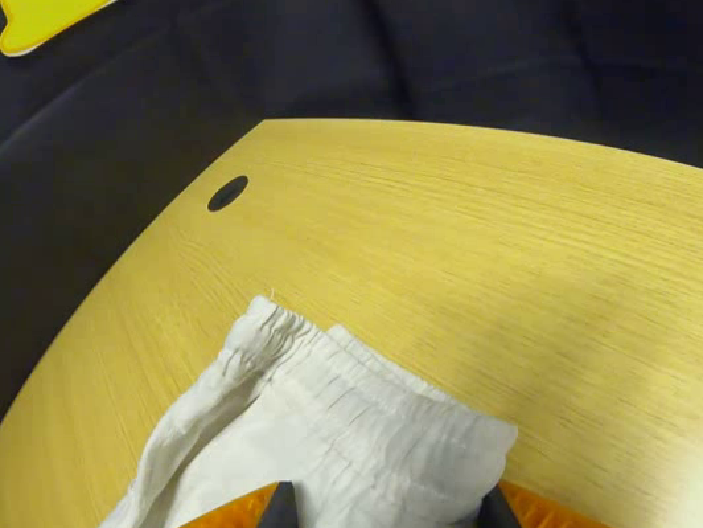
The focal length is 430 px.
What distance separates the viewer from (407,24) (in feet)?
1.703

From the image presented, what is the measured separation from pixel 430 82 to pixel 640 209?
47.5 cm

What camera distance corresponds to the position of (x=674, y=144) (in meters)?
0.432

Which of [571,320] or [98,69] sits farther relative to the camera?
[98,69]

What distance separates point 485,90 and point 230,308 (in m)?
0.492

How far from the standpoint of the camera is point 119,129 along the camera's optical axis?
1.479ft

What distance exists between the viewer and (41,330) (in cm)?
43.4

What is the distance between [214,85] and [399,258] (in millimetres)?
453

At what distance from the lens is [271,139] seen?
0.519 metres

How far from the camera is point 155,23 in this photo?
1.368ft

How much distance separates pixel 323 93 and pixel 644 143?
0.480 m

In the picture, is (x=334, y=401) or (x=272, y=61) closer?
(x=334, y=401)

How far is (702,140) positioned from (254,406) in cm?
61.8

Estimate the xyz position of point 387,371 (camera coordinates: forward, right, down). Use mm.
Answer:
(173, 15, 51)

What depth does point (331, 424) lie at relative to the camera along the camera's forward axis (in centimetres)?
16.1

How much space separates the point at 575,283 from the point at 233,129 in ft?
1.754

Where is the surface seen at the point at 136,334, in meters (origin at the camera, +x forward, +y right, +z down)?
(0.335, -0.191, 0.065)

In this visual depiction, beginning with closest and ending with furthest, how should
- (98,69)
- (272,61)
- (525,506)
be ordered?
(525,506), (98,69), (272,61)

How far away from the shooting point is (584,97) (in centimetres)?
47.4

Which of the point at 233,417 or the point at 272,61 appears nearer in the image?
the point at 233,417

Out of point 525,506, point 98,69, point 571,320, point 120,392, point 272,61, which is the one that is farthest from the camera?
point 272,61

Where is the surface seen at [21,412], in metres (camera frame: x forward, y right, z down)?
(0.373, -0.413, 0.188)

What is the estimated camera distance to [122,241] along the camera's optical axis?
1.640 ft
